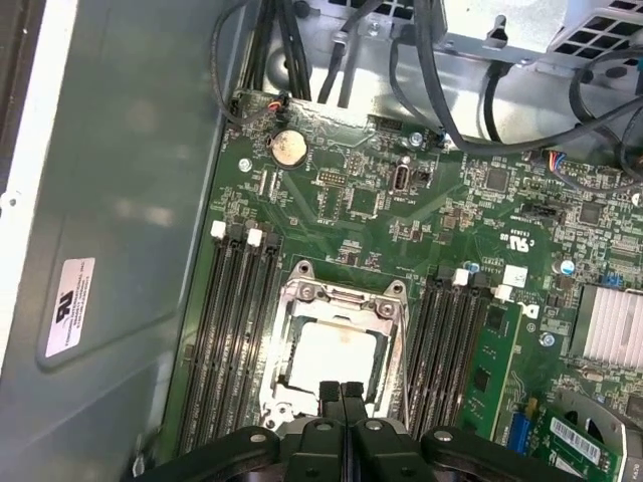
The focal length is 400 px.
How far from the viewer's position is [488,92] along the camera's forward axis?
239 mm

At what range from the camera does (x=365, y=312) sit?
22.6 cm

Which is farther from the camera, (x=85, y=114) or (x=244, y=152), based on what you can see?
(x=244, y=152)

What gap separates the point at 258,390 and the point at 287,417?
0.075 ft

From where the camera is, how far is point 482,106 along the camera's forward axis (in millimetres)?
245

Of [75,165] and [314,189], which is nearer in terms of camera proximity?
[75,165]

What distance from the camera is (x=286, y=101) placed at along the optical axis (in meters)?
0.220

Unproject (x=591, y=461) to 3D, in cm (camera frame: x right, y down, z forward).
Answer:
(12.1, 9.6, 17.5)

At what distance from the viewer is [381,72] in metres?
0.246

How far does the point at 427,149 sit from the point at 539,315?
0.118 m

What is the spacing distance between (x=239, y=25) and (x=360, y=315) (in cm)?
17.8

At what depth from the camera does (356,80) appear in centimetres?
24.7

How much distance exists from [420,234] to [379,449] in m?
0.152

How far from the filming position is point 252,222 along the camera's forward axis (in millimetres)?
231

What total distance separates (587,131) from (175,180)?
21.8 cm

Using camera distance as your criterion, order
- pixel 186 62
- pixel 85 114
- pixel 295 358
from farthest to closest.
1. pixel 295 358
2. pixel 186 62
3. pixel 85 114

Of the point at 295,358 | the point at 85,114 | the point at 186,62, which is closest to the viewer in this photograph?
the point at 85,114

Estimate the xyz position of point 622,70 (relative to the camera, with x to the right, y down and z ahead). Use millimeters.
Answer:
(184, -106, 240)

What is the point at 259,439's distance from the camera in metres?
0.104

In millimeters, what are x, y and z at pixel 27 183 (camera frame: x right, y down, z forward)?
(-63, -13, 85)

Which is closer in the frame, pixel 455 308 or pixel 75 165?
pixel 75 165

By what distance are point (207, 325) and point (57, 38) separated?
0.566ft

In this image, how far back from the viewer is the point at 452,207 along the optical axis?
0.233m
